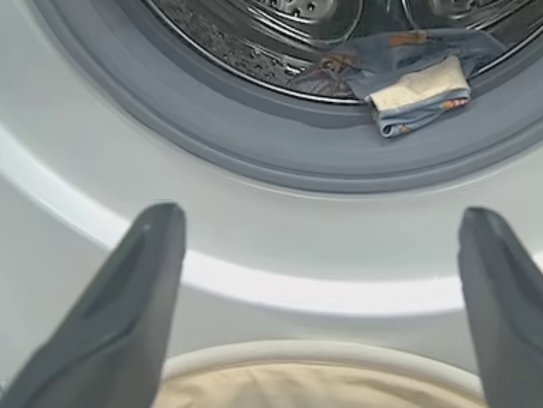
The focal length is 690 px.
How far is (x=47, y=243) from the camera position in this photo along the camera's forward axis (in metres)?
0.44

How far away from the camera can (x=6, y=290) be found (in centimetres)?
48.0

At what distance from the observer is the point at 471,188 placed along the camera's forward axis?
38.7 centimetres

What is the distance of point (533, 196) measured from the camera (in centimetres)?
38.1

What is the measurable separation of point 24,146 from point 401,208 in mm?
224

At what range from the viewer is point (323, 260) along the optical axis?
439 mm

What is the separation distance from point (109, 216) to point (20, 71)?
0.335 ft

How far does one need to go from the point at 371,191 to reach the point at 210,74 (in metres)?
0.12

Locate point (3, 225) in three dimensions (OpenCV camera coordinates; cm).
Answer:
(-16.2, 1.2, 44.1)

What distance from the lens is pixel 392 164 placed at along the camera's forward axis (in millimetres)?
389

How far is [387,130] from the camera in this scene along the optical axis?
0.40m

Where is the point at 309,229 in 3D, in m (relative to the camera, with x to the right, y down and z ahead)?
(0.024, 0.016, 0.427)

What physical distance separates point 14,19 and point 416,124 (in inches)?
8.94

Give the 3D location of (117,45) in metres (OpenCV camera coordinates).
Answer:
(-0.082, -0.085, 0.377)

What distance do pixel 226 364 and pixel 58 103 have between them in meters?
0.19

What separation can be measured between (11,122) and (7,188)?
0.04 m

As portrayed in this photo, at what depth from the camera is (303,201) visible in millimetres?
416

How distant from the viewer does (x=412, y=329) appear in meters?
0.43
